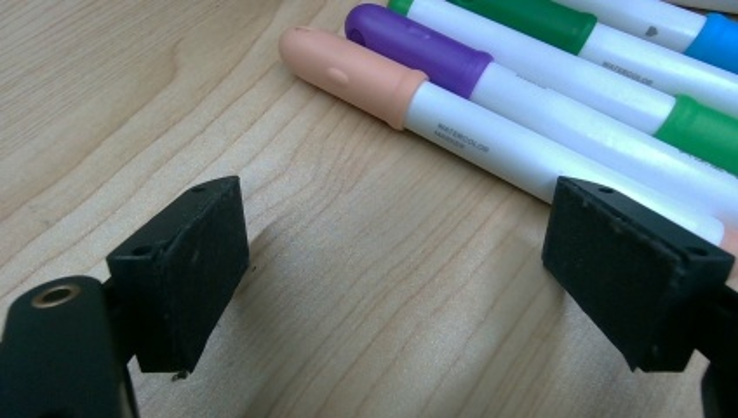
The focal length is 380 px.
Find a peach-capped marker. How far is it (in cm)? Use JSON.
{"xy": [348, 72], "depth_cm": 10.9}
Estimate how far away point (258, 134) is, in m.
0.117
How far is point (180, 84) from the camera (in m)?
0.124
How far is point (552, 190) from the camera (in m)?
0.097
